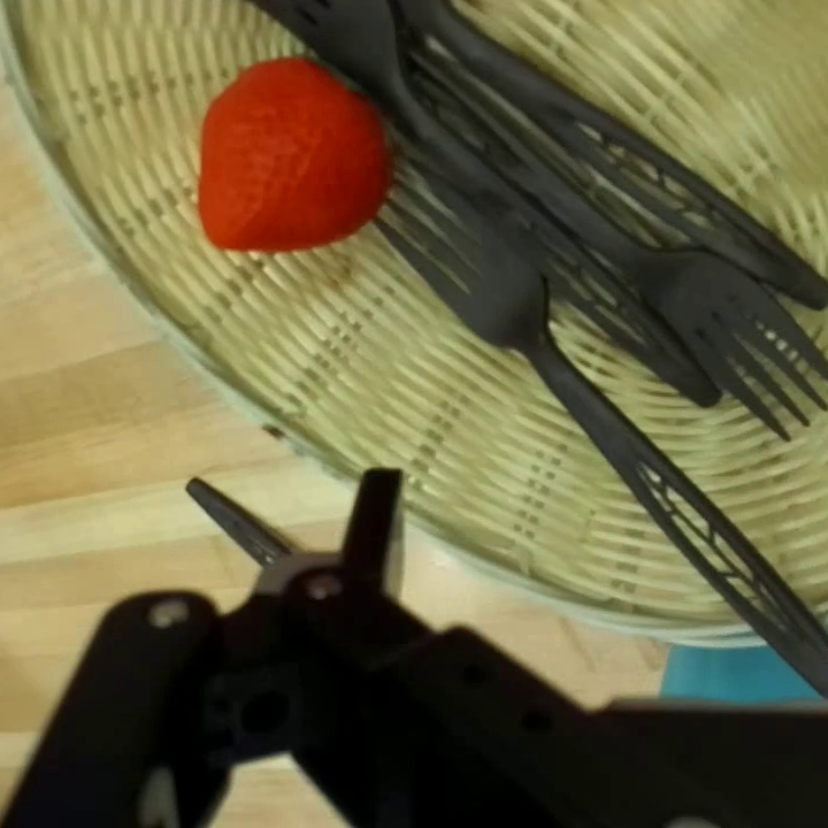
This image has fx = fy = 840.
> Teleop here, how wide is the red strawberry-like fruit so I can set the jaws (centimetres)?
4.4 centimeters
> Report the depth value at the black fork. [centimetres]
20.8 centimeters
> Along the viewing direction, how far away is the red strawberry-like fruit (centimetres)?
18.9 centimeters
